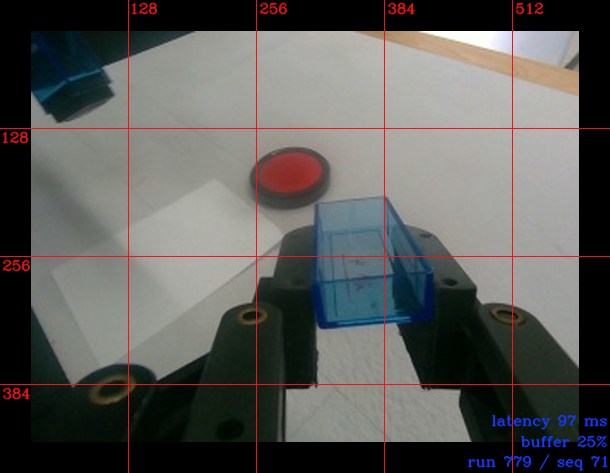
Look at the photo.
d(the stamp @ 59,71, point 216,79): 30.2 cm
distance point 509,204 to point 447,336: 24.9 cm
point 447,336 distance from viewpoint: 7.5 cm
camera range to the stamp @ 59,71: 19.7 cm
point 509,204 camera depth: 28.2 cm
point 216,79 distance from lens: 47.7 cm
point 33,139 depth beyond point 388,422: 22.9 cm
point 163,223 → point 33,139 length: 23.3 cm
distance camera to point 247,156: 36.0 cm
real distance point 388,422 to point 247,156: 26.1 cm
